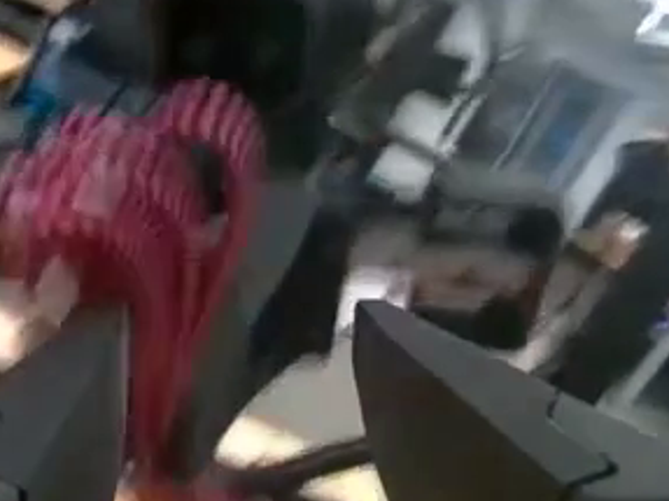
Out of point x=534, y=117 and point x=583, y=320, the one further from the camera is point x=534, y=117.
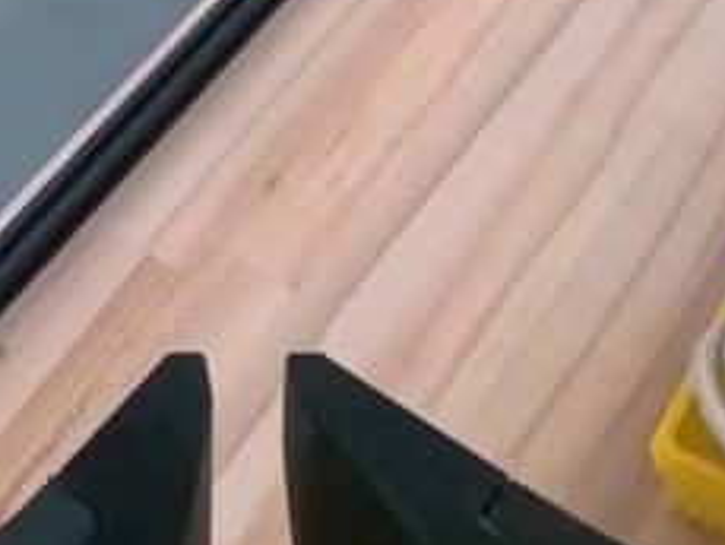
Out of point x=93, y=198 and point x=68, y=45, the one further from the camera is point x=68, y=45.
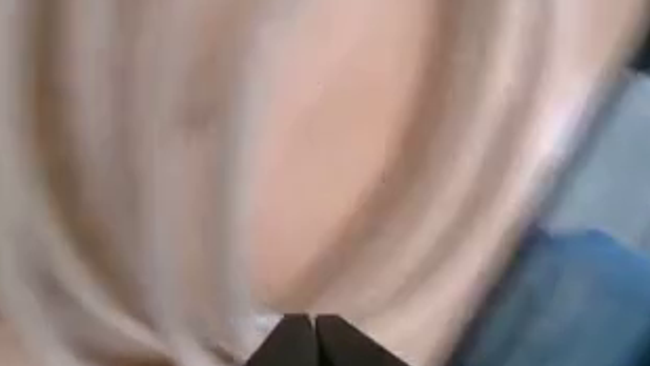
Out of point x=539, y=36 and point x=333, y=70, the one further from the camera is point x=539, y=36.
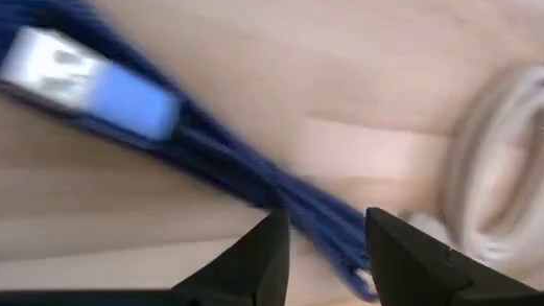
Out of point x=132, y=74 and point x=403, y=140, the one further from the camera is point x=403, y=140.
